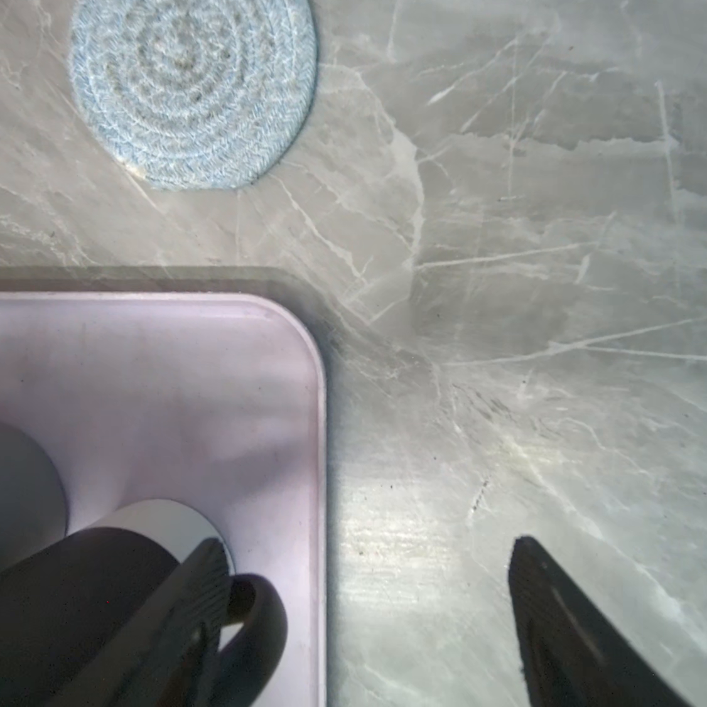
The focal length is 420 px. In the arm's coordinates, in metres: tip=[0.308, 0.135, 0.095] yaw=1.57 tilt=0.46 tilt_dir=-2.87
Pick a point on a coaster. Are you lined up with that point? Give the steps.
Coaster: pixel (195, 51)
Spot straight below the gripper: (389, 442)
Offset right in the picture ≈ -0.079 m
Offset up in the picture ≈ 0.151 m
Picture right, in the arm's axes = (cos(yaw), sin(yaw)) = (cos(1.57), sin(1.57)) = (0.001, 1.000)
Picture up, in the arm's axes = (-sin(yaw), cos(yaw)) = (-1.000, 0.001)
Move = offset right × picture right + offset up × picture up = -0.079 × (0.001, 1.000) + 0.151 × (-1.000, 0.001) = (-0.151, -0.079) m
Goal = tip + move = (0.308, 0.135) + (-0.151, -0.079) = (0.157, 0.056) m
Distance to move = √((-0.151)² + (-0.079)²) = 0.170 m
Lined up (within 0.02 m)? 0.170 ≥ 0.02, so no
